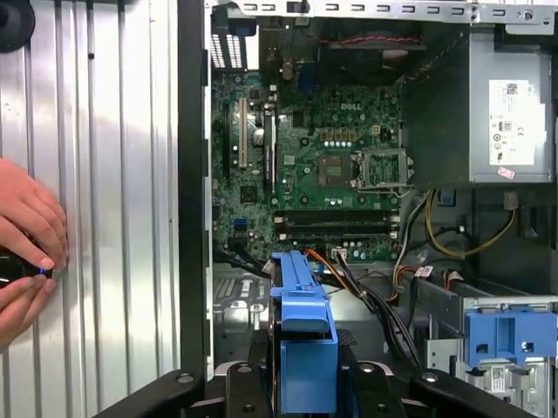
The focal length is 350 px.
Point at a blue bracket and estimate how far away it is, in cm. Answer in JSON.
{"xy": [309, 343], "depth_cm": 12.7}
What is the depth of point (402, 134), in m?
0.46
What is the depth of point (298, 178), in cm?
44.6
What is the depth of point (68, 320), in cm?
45.3
